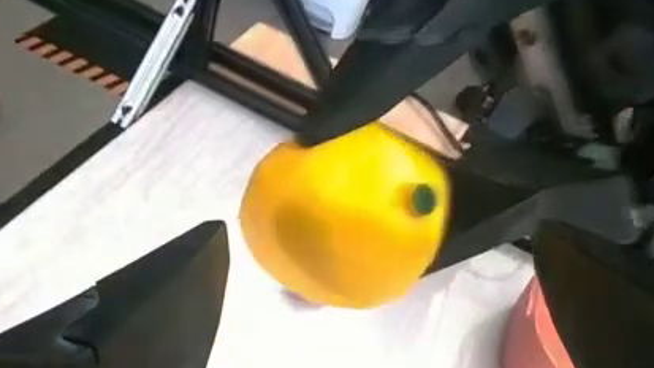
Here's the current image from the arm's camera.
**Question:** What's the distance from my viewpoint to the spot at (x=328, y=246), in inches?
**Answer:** 4.2

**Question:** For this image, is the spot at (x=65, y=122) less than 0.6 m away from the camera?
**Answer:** No.

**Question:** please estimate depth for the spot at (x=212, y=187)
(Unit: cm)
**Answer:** 50.7

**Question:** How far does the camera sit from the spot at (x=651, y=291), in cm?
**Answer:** 7.5

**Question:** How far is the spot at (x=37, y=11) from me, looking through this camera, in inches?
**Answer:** 72.2

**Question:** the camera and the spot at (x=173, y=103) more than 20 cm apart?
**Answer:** Yes.

